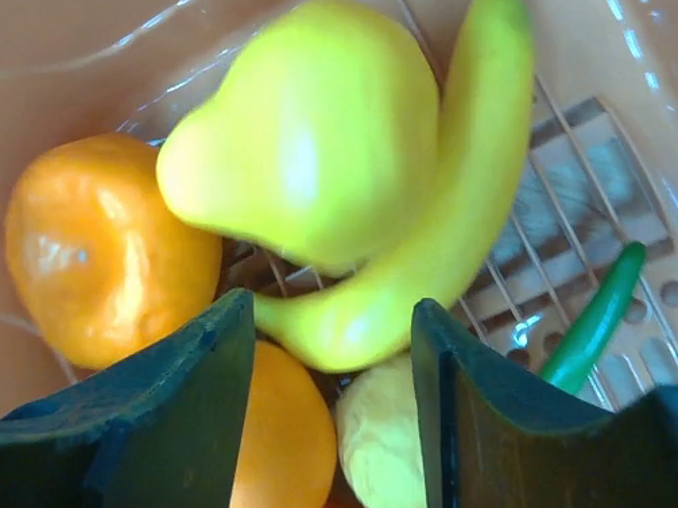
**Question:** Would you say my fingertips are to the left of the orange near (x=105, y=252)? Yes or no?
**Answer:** no

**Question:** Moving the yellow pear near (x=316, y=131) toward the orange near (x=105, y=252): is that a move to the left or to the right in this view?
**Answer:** left

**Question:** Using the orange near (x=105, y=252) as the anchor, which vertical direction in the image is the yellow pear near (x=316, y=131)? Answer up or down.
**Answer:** up

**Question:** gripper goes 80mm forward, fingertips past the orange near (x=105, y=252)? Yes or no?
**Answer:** yes

